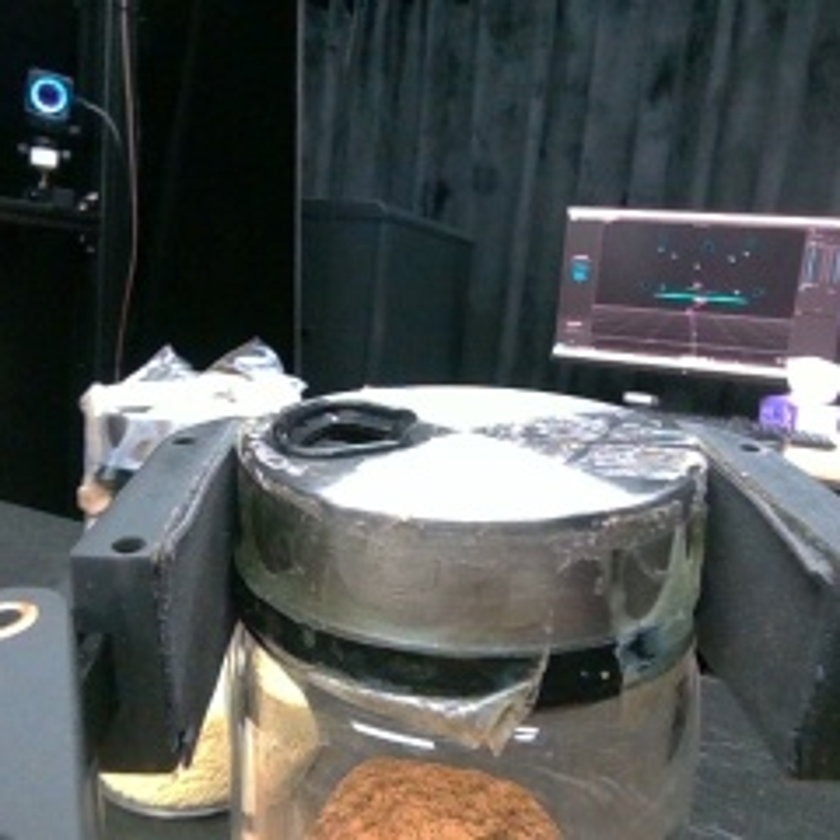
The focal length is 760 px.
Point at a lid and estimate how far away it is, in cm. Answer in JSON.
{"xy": [470, 516], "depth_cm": 6.8}
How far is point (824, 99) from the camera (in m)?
1.758
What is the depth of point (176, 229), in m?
1.487
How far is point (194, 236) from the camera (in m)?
1.474
